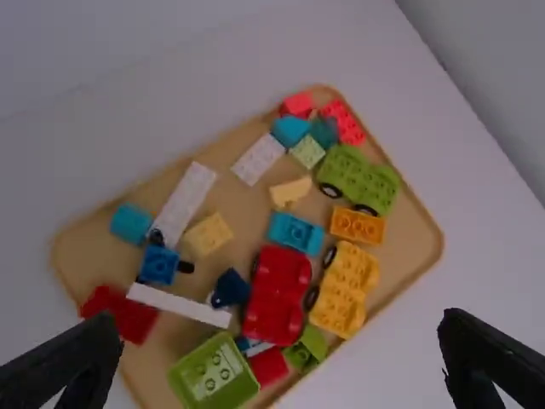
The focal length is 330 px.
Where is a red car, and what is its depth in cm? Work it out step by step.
Pixel: (283, 270)
Edges: (274, 342), (291, 249)
Apparent span = sqrt((291 - 274)^2 + (342 - 249)^2) = 95 px
Physical span: about 9.7 cm
Depth = focal length * physical span / apparent span = 330 * 9.7 / 95 = 33.7 cm
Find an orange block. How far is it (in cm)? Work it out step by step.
Pixel: (356, 226)
Edges: (331, 219), (383, 233)
Apparent span = sqrt((383 - 331)^2 + (233 - 219)^2) = 54 px
Physical span: about 6.4 cm
Depth = focal length * physical span / apparent span = 330 * 6.4 / 54 = 39.1 cm
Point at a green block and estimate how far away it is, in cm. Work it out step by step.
Pixel: (307, 151)
Edges: (299, 143), (317, 161)
Apparent span = sqrt((317 - 299)^2 + (161 - 143)^2) = 25 px
Physical span: about 3.0 cm
Depth = focal length * physical span / apparent span = 330 * 3.0 / 25 = 39.6 cm
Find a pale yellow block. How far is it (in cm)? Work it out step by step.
Pixel: (209, 234)
Edges: (190, 247), (226, 223)
Apparent span = sqrt((226 - 190)^2 + (247 - 223)^2) = 43 px
Physical span: about 4.5 cm
Depth = focal length * physical span / apparent span = 330 * 4.5 / 43 = 34.5 cm
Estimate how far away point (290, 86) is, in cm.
43.1
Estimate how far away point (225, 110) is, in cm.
40.7
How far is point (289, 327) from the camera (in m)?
0.331
